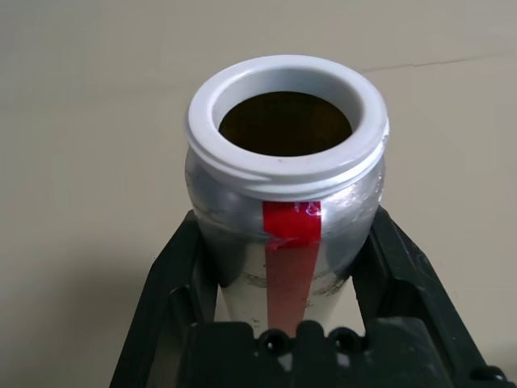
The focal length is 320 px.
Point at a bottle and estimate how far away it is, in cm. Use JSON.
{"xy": [284, 203], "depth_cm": 6.8}
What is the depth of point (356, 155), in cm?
6.5
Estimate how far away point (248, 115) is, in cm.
9.1
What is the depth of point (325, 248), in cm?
7.5
